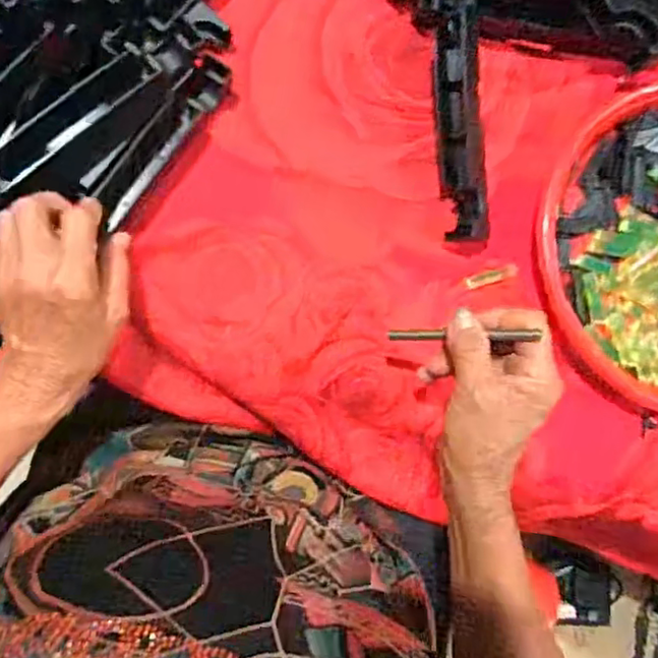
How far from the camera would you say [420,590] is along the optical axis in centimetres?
46.8

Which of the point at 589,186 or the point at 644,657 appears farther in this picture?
the point at 644,657

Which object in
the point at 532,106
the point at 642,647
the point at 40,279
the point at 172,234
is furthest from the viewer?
the point at 642,647

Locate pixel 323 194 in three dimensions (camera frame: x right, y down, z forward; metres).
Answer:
(-0.005, -0.100, 0.464)

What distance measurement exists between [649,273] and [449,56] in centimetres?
22.5

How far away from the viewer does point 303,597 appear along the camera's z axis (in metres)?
0.303

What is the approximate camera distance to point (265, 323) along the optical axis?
44.8 centimetres

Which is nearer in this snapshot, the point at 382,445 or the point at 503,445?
the point at 503,445

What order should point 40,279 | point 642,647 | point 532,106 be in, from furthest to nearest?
point 642,647 → point 532,106 → point 40,279

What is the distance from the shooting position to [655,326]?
492mm

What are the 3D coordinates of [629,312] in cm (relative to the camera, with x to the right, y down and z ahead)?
(22.8, -1.3, 49.2)

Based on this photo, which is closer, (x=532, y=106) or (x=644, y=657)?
(x=532, y=106)

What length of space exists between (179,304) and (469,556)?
25.6 centimetres

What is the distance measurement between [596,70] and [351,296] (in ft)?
0.853

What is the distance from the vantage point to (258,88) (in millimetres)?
461

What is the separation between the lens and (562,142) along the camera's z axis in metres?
0.486

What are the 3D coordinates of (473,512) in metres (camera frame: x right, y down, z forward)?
(0.085, 0.108, 0.380)

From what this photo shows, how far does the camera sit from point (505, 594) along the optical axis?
38.0 cm

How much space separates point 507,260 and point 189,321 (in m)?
0.240

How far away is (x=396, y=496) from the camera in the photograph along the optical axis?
0.509m

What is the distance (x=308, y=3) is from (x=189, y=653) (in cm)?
44.1

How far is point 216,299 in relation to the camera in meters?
0.455

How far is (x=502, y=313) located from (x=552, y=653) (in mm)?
211
